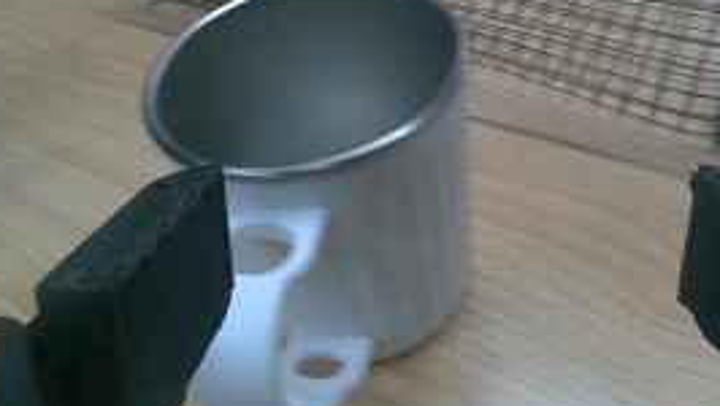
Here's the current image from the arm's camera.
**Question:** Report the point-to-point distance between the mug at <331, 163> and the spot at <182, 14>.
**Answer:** Roughly 30.9 cm

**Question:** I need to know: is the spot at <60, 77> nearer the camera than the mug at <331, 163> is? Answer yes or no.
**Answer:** No

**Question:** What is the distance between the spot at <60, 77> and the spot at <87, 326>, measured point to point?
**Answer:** Roughly 35.1 cm

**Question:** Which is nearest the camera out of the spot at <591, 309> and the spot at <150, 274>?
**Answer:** The spot at <150, 274>

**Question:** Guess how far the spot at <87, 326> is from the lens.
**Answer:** Roughly 6.4 cm

